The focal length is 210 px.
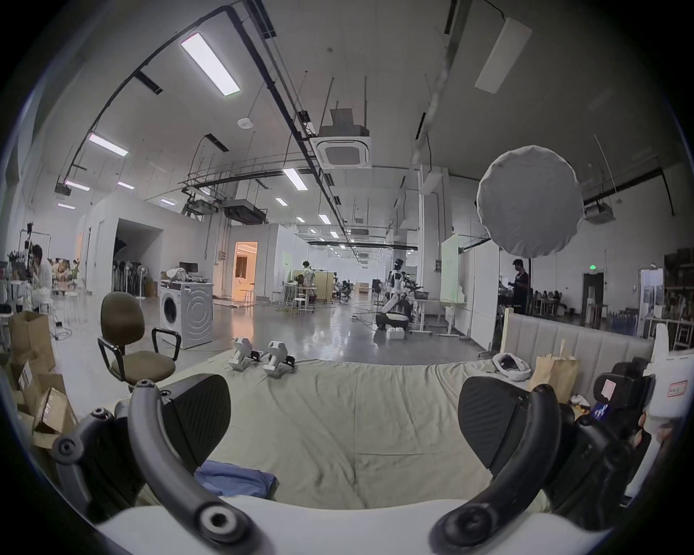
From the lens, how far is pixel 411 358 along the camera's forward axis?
266.4cm

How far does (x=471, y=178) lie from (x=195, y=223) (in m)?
10.287

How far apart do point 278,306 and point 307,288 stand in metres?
1.170

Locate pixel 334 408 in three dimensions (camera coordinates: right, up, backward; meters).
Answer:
(-0.050, -0.530, -0.730)

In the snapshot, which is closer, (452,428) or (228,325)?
(452,428)

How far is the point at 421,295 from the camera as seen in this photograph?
13.914 feet

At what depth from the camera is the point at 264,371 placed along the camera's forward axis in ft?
3.291

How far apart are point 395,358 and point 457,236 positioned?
116.22 inches

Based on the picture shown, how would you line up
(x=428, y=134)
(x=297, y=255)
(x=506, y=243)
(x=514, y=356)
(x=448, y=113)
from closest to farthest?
(x=514, y=356), (x=506, y=243), (x=448, y=113), (x=428, y=134), (x=297, y=255)

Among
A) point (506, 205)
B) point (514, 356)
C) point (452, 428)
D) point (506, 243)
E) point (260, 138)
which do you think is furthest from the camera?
point (260, 138)

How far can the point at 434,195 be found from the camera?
6134 millimetres

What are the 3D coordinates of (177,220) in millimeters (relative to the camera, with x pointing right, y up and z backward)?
(-5849, 1986, -5351)

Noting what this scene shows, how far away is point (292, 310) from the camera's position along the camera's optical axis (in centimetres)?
589.8

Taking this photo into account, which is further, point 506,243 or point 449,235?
point 449,235

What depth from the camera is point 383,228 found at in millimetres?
7884

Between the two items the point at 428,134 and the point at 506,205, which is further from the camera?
the point at 428,134

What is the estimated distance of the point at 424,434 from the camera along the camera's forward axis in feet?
1.793

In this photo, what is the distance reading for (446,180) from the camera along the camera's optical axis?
19.860 ft

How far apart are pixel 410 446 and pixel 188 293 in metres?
2.646

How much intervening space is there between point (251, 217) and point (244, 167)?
187.0 cm

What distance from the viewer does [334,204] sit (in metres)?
7.629

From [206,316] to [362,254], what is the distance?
238.49 inches

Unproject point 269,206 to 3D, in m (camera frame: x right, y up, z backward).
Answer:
(-3.135, 2.900, -7.598)
